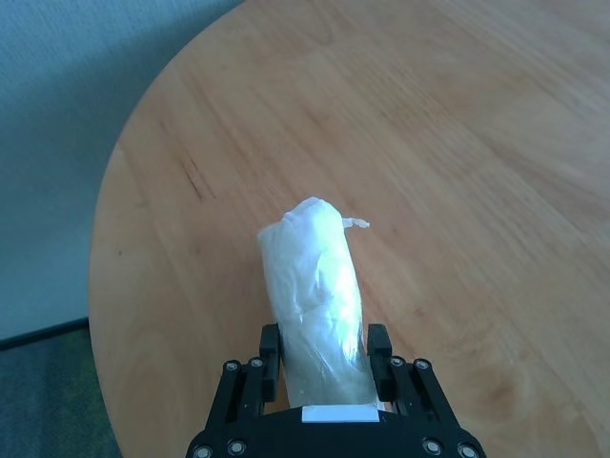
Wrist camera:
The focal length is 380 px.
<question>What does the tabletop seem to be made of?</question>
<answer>Light brown wood</answer>
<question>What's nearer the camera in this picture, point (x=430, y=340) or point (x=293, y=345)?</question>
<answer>Point (x=293, y=345).</answer>
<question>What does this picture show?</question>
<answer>It shows a white, wrinkled, shiny bundle between the black fingers of a gripper over a rounded wooden table.</answer>
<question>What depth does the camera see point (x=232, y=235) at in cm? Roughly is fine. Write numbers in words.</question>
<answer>Twenty-four centimetres.</answer>
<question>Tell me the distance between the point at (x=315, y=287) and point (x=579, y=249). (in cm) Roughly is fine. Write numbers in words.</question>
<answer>Seventeen centimetres.</answer>
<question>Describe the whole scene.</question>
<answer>A black gripper at the bottom of the view has its two fingers on either side of a white, shiny, wrinkled plastic-like bundle. The bundle is on a light brown wooden table with a curved edge. A pale blue surface is at the upper left, with a patch of dark floor below it.</answer>
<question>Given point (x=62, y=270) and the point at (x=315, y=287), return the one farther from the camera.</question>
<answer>Point (x=62, y=270).</answer>
